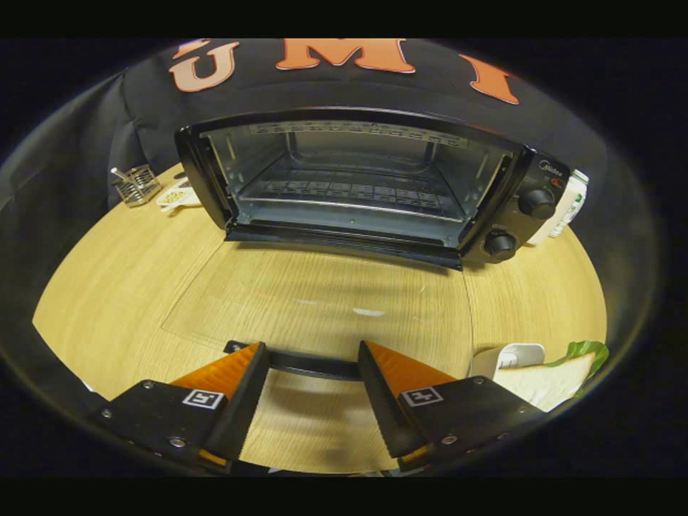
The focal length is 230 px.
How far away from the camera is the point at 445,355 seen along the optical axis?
198mm

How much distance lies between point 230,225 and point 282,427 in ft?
0.854

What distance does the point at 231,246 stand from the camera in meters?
0.274

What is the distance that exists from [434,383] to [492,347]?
6.63 inches

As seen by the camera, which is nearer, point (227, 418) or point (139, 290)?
point (227, 418)

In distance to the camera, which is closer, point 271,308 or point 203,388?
point 203,388

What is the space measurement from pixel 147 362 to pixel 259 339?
14.4cm

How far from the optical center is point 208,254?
267 millimetres

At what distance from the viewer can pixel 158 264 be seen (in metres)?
0.257

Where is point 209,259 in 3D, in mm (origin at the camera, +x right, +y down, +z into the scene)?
(-168, 1, 261)

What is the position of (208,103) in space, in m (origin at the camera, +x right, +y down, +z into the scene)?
(-0.414, -0.598, 0.507)

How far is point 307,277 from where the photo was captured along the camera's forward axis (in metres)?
0.247

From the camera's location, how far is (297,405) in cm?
16.0

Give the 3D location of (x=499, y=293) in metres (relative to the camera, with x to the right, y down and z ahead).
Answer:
(0.199, 0.047, 0.246)

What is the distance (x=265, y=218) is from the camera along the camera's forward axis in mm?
272

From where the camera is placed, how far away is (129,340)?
0.175m

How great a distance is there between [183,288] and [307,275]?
153mm

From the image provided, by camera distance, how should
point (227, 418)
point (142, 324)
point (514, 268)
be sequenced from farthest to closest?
point (514, 268) → point (142, 324) → point (227, 418)

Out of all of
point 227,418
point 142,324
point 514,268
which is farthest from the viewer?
point 514,268

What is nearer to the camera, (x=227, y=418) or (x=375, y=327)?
(x=227, y=418)

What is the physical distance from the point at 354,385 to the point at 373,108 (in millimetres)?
259

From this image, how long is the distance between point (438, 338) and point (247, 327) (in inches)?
7.49

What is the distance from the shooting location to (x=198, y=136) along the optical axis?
16.8 centimetres
